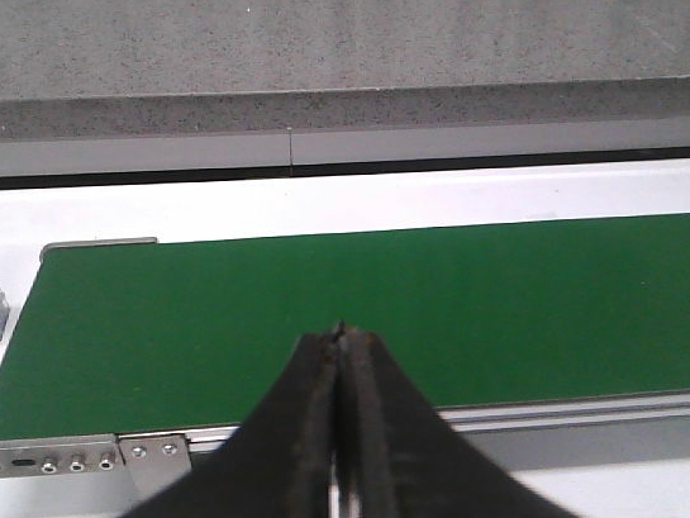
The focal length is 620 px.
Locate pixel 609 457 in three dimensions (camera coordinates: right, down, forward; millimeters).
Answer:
(163, 122, 394)

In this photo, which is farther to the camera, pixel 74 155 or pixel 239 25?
pixel 239 25

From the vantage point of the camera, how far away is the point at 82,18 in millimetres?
651

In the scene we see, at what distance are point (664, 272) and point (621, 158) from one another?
257mm

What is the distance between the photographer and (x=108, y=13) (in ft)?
2.166

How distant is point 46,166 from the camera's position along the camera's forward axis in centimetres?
58.6

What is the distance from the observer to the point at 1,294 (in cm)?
46.6

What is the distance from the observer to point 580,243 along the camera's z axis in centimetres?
43.6

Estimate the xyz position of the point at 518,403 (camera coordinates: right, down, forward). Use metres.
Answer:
(0.094, 0.078, 0.342)

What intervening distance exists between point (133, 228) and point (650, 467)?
43.4 centimetres

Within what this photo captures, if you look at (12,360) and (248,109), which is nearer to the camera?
(12,360)

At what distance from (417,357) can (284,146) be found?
297mm

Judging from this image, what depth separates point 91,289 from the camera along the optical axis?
40.0 cm

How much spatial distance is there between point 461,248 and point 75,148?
1.218ft

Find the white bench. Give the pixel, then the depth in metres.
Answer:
(247,190), 0.593 metres

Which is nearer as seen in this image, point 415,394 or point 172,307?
point 415,394

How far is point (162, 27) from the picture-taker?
63.6 cm

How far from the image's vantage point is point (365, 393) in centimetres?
9.3
